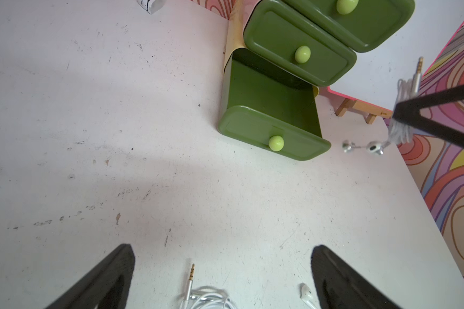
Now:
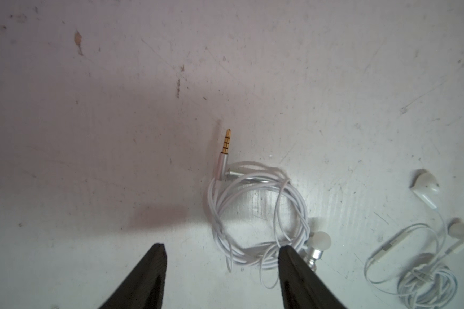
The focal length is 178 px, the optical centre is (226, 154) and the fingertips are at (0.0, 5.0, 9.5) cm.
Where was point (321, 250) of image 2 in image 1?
out of view
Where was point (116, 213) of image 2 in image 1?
out of view
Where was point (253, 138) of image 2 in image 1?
[206, 269]
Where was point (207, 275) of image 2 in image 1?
out of view
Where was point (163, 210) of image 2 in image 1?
out of view
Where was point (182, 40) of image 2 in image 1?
[171, 216]
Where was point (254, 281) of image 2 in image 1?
out of view
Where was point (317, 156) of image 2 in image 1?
[243, 279]
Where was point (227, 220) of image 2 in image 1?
out of view
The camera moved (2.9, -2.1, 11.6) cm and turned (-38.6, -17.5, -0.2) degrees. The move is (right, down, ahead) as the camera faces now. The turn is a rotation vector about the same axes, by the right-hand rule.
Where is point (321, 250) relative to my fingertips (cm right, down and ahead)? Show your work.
Same point in image 1: out of view, so can't triangulate
Estimated depth ≈ 13.2 cm
Right of the camera ≈ 7.0 cm
Down from the camera ≈ 6.6 cm
From the fingertips = (right, down, depth) - fingertips = (7.0, 6.6, 13.2) - (0.0, 5.0, 9.5) = (7.0, 1.6, 3.7) cm
If I closed now, would that point be between the fingertips? no
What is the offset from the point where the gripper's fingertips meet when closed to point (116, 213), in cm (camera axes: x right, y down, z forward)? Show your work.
Same point in image 1: out of view, so can't triangulate
Estimated depth ≈ 11.8 cm
Right of the camera ≈ -7.4 cm
Down from the camera ≈ 3.7 cm
From the fingertips = (right, down, depth) - fingertips = (-7.4, 3.7, 11.8) - (0.0, 5.0, 9.5) = (-7.4, -1.3, 2.3) cm
If I closed now, would that point be between the fingertips? no
